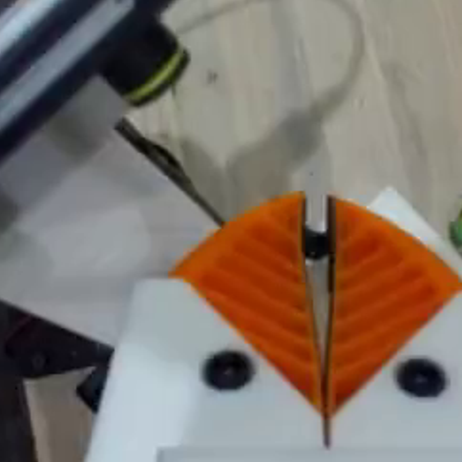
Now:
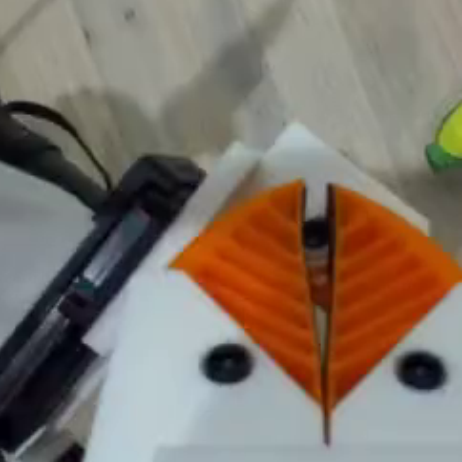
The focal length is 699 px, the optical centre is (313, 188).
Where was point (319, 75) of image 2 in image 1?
[367, 150]
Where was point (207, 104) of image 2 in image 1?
[268, 161]
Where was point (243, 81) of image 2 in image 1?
[302, 147]
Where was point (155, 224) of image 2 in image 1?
hidden
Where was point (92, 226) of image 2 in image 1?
hidden
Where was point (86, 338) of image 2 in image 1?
hidden
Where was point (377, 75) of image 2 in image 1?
[415, 157]
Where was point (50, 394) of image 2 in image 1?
hidden
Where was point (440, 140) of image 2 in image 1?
out of view
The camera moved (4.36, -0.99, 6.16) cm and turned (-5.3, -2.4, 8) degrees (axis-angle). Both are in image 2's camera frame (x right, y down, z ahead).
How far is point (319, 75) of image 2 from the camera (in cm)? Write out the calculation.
In image 1: (367, 150)
Lens distortion: small
With the camera's turn undone = (367, 150) rotated by (5.3, 2.4, -8) degrees = (387, 75)
Shift in x = 387 − 319 = 68 px
Pixels from centre = 387 − 313 = 74 px
Depth = (focal length × move right − pixels from centre × move ahead) / shift = (699 × 4.36 − 74 × 6.16) / 68 = (3047.64 − 455.84) / 68 = 2591.8 / 68 = 38.1 cm
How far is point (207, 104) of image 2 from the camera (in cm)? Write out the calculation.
In image 1: (268, 161)
Lens distortion: small
With the camera's turn undone = (268, 161) rotated by (5.3, 2.4, -8) degrees = (289, 101)
Shift in x = 289 − 207 = 82 px
Pixels from centre = 289 − 313 = -24 px
Depth = (focal length × move right − pixels from centre × move ahead) / shift = (699 × 4.36 − (-24) × 6.16) / 82 = (3047.64 − (-147.84)) / 82 = 3195.48 / 82 = 39.0 cm
